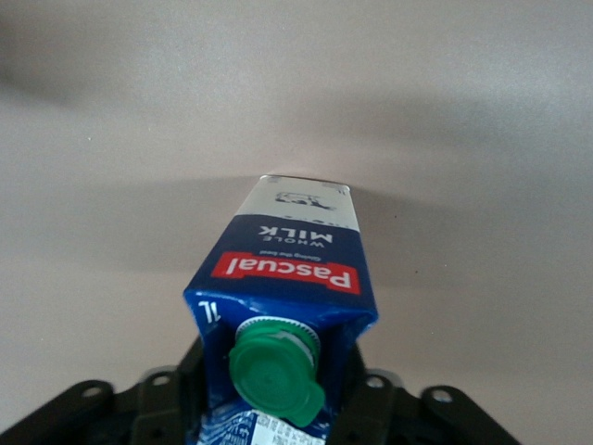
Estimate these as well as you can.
I need the width of the green cap. Answer in inches.
Answer:
1.3 inches
Looking at this photo, what's the depth of the milk carton? Answer in inches.
Answer:
4.9 inches
i need the depth for the green cap
Answer in inches.
Answer:
4.6 inches
